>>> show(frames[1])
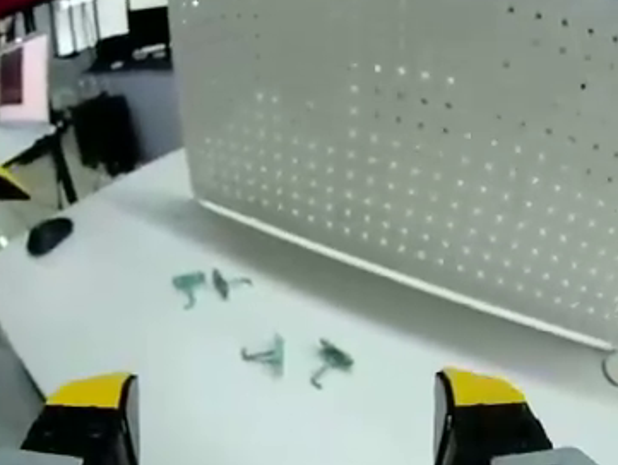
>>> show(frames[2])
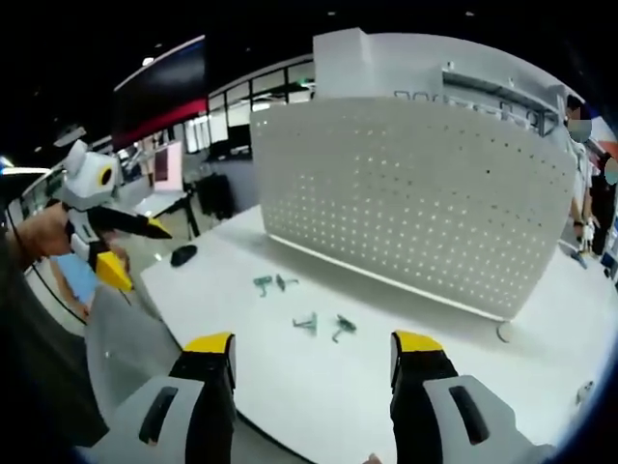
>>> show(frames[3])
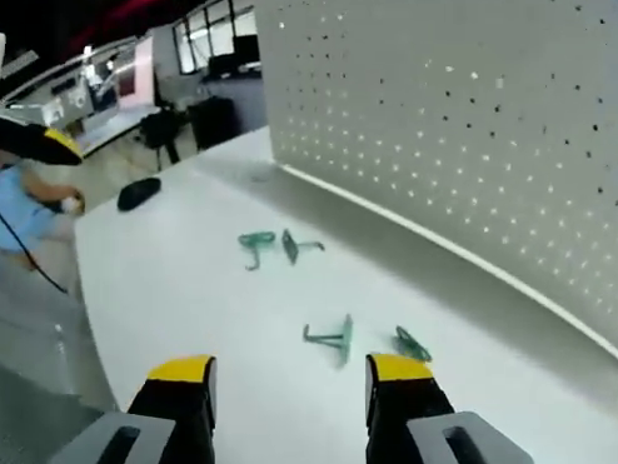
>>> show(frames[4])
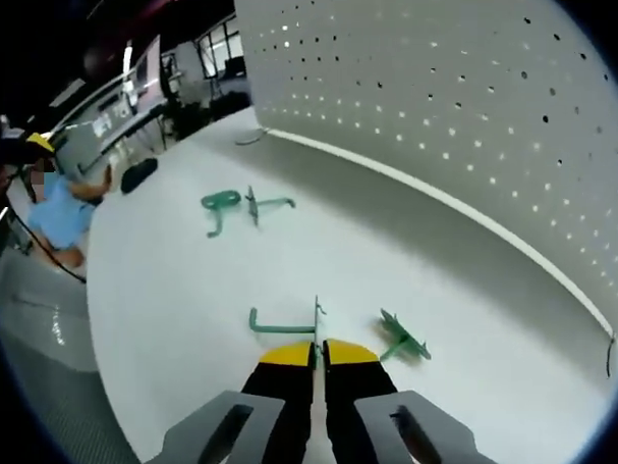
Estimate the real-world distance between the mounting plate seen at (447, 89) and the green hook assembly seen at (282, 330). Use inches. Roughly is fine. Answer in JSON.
{"answer_in": 9}
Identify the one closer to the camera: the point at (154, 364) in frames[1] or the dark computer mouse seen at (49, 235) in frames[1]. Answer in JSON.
{"answer": "point at (154, 364) in frames[1]"}
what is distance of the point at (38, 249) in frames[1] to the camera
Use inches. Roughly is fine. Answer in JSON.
{"answer_in": 19}
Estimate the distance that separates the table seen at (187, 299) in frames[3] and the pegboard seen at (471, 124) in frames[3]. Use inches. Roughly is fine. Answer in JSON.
{"answer_in": 14}
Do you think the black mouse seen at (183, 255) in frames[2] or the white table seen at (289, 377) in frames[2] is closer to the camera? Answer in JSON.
{"answer": "white table"}
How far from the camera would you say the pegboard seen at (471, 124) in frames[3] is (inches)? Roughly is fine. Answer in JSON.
{"answer_in": 8}
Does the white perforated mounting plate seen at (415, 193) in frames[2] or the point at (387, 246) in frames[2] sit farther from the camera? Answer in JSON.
{"answer": "point at (387, 246) in frames[2]"}
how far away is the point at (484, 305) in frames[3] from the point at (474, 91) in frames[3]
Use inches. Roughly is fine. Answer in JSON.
{"answer_in": 8}
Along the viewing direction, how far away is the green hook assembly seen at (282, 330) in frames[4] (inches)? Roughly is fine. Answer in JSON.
{"answer_in": 5}
